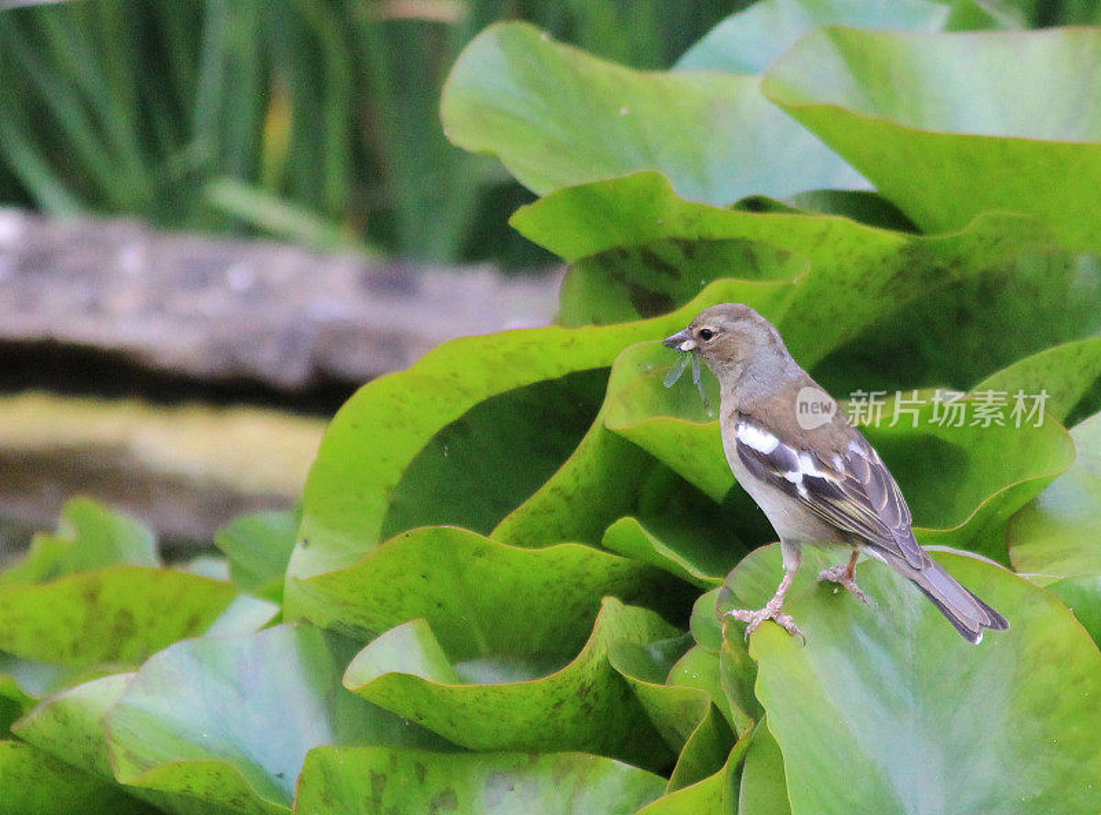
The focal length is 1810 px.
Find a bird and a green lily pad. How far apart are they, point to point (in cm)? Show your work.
Bird: at (811, 468), depth ~ 58.7 cm
Green lily pad: at (826, 281), depth ~ 59.1 cm
Gap in the image plane ~ 6.1 cm
Depth gap = 59.1 - 58.7 = 0.4 cm
Distance = sqrt(gap in the image plane**2 + depth gap**2) = sqrt(6.1**2 + 0.4**2) = 6.1 cm
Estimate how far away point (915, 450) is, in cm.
57.8
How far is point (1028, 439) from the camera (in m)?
0.54
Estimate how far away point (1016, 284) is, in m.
0.61
